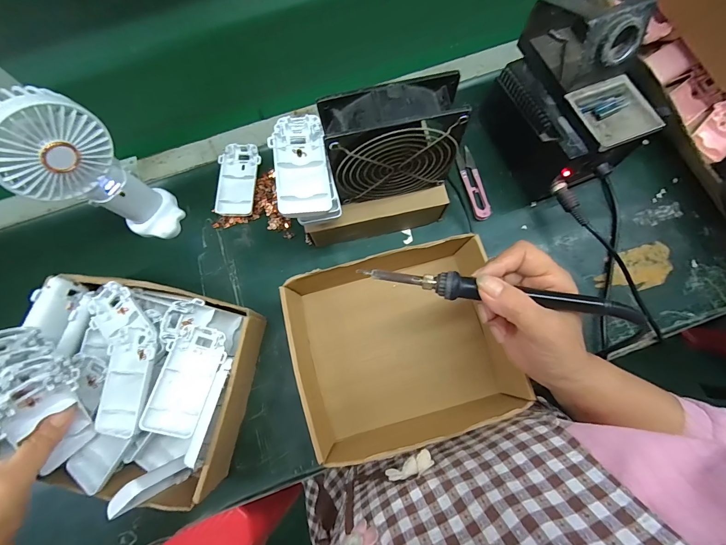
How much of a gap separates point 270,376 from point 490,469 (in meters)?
0.240

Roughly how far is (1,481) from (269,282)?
25.9 cm

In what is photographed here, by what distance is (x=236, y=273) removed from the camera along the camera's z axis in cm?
40.9

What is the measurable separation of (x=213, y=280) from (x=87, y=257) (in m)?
0.198

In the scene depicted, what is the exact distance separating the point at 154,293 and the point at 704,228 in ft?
2.152

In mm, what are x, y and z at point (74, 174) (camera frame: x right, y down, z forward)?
(-261, -89, 302)

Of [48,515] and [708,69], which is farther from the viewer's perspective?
[708,69]

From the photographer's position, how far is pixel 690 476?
0.200m

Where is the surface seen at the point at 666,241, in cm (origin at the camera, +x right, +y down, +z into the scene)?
(37.3, -3.8, 41.0)

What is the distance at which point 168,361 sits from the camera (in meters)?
0.309

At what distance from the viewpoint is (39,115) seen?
25.6 centimetres

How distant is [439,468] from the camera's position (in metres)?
0.265

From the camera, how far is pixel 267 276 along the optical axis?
1.337ft

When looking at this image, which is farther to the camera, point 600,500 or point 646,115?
point 646,115

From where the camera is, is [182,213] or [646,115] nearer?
[646,115]

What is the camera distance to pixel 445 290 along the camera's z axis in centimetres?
26.2

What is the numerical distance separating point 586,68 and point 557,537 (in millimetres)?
383

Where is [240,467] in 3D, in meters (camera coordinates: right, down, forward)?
(-0.132, 0.211, 0.361)

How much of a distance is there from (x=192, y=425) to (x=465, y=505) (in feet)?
0.762

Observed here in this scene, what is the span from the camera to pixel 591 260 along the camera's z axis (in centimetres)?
41.0

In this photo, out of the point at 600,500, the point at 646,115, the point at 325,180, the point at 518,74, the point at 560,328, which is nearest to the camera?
the point at 600,500

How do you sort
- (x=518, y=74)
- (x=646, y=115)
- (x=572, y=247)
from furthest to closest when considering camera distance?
(x=572, y=247)
(x=518, y=74)
(x=646, y=115)

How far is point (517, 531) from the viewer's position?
20.2cm
